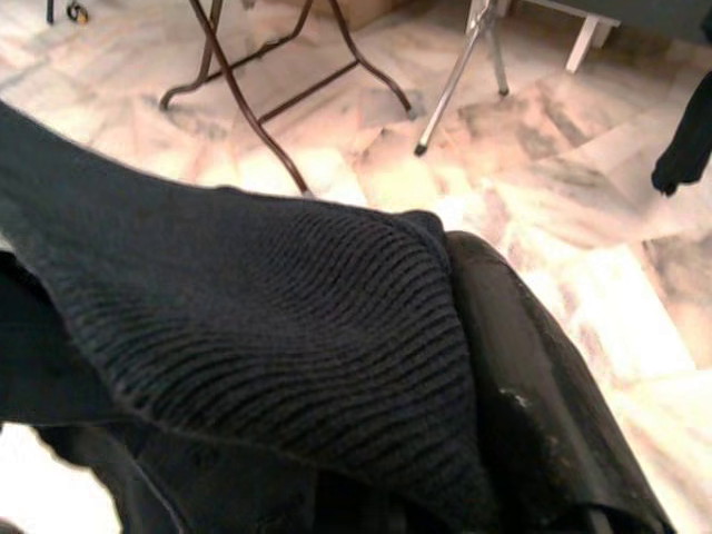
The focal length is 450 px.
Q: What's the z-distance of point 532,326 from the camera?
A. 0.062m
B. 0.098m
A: A. 0.062m
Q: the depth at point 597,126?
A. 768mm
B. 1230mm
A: B. 1230mm
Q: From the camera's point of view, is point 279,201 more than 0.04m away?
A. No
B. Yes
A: B. Yes
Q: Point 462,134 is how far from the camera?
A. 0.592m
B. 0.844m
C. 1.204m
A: C. 1.204m
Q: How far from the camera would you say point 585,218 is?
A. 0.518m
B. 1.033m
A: B. 1.033m
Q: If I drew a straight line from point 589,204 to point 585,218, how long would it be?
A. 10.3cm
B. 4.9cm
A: B. 4.9cm
